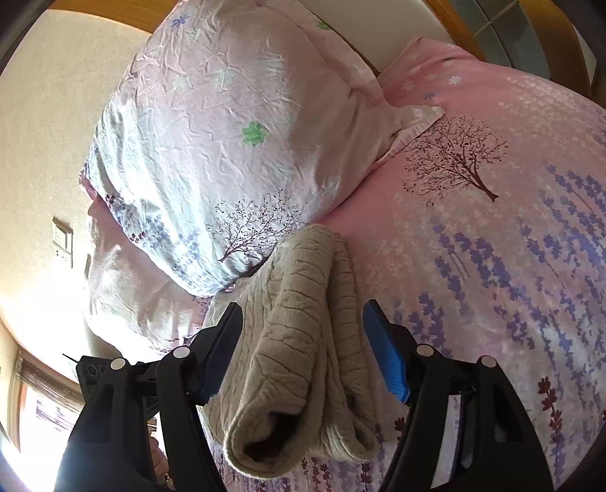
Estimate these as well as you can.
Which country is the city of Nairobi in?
Kenya
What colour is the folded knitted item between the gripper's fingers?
The knitted item is beige.
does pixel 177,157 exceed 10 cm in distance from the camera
Yep
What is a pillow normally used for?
Resting the head on
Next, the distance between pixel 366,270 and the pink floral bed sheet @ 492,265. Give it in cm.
Roughly 10.8 cm in a straight line.
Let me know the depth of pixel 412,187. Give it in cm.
I'd estimate 19.4 cm.
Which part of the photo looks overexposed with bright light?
The bottom left corner
